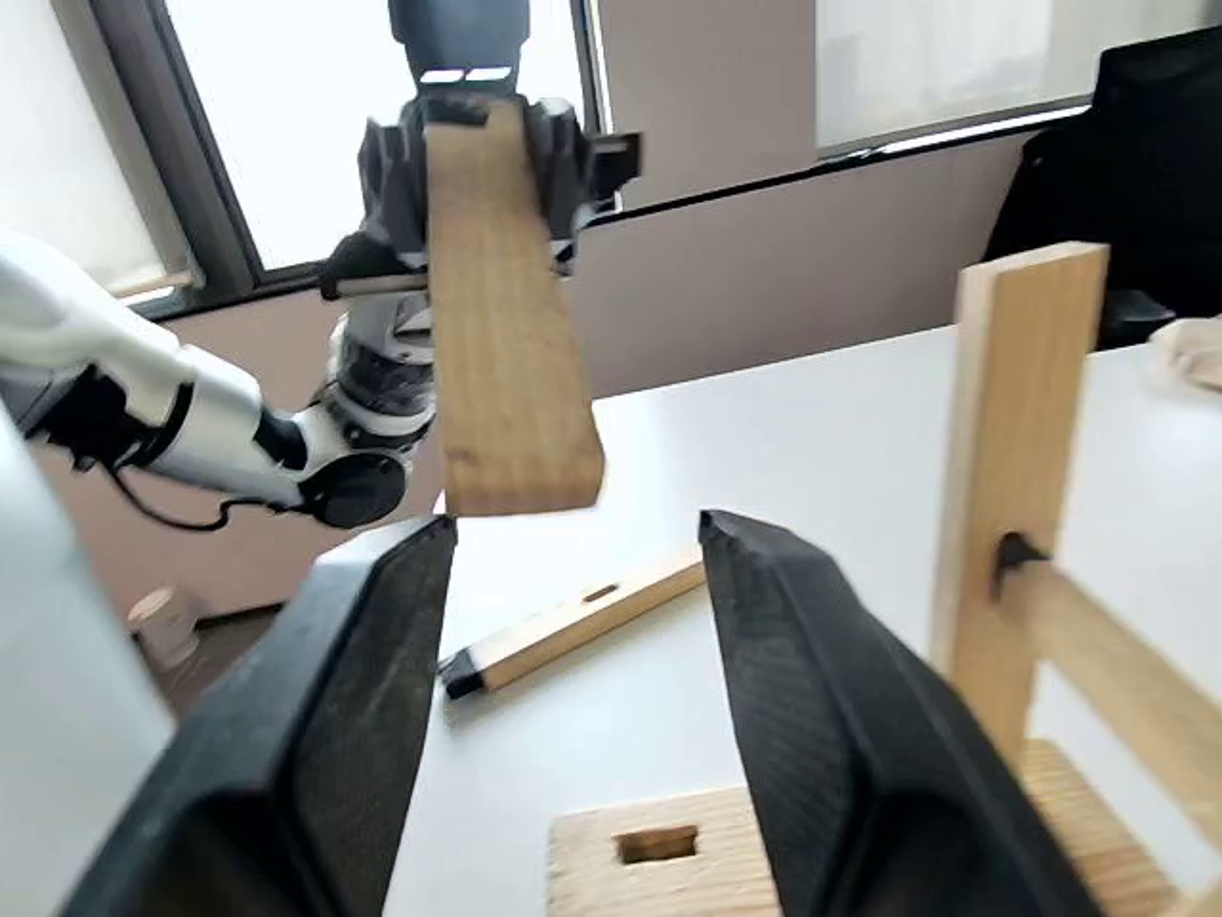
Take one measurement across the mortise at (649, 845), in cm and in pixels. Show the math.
True span ≈ 3.4 cm
Endpoints: (616, 849), (694, 841)
Span in pixels = √((694 - 616)² + (849 - 841)²) = 78 px
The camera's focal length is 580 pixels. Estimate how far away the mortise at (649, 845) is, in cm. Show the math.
Distance = focal length · true span / span in pixels = 580 · 3.4 / 78 = 25.3 cm
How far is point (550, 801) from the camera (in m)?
0.308
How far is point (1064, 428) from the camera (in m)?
0.189
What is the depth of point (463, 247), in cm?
16.3
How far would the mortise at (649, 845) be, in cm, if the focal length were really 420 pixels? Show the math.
Distance = focal length · true span / span in pixels = 420 · 3.4 / 78 = 18.3 cm
